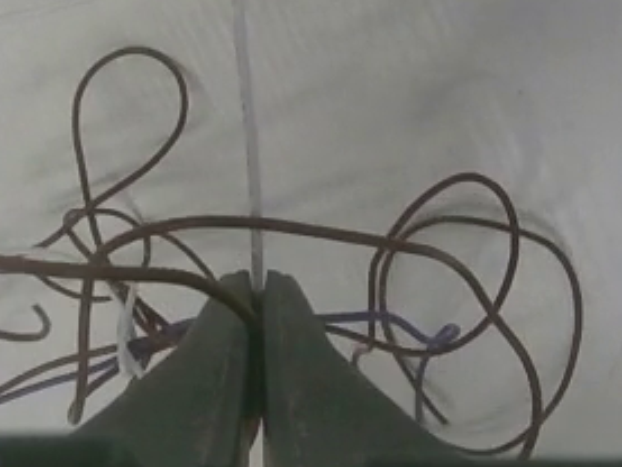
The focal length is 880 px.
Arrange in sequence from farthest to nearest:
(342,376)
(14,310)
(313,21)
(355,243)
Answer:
(14,310) → (355,243) → (313,21) → (342,376)

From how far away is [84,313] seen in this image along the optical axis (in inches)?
11.01

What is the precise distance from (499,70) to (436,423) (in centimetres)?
10.5

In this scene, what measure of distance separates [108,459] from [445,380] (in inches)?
8.67

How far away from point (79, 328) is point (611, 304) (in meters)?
0.16

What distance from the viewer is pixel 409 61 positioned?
0.21m

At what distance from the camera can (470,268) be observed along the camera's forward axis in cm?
22.9

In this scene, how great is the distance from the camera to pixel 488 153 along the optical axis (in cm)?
21.4

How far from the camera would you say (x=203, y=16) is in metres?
0.22

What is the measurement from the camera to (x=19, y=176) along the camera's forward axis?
26.3 centimetres

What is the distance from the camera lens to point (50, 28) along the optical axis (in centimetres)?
23.7

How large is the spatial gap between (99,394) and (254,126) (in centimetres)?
11.8

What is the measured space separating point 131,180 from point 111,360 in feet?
0.22

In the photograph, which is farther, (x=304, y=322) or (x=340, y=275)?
(x=340, y=275)

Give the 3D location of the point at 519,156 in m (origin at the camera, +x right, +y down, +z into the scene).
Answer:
(0.050, -0.019, 0.212)

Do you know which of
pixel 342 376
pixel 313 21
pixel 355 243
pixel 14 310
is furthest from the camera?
pixel 14 310

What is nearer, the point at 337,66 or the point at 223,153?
the point at 337,66

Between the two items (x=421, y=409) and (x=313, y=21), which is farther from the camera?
(x=421, y=409)

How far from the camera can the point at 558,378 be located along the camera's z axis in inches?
9.29

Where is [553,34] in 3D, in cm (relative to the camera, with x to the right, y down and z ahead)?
(5.4, -4.5, 19.7)

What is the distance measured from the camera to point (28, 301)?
285mm

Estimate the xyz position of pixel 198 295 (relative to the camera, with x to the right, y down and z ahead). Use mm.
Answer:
(-34, 18, 262)

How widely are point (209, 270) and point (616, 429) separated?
119 mm
